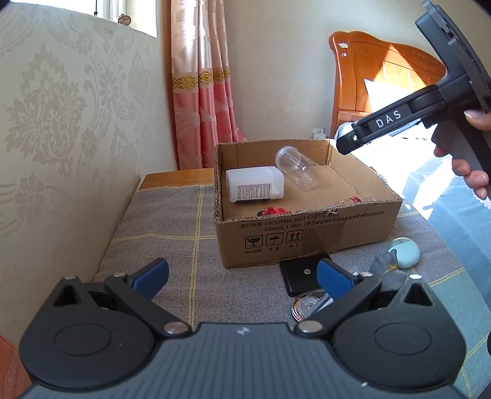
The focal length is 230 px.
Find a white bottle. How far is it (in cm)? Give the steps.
Location: (263, 182)
Endpoints: (227, 186), (283, 181)
Size in the image = √((283 − 227)² + (186 − 181)²) = 56 px
Physical size ≈ 8.6 cm
Distance = focal length × physical size ÷ size in the image = 230 × 8.6 ÷ 56 = 35.3 cm
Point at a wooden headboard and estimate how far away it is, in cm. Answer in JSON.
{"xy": [362, 57], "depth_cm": 107.8}
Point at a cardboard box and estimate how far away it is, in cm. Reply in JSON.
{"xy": [316, 226], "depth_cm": 25.6}
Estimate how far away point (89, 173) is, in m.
0.275
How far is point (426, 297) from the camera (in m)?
0.062
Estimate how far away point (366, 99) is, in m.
1.174
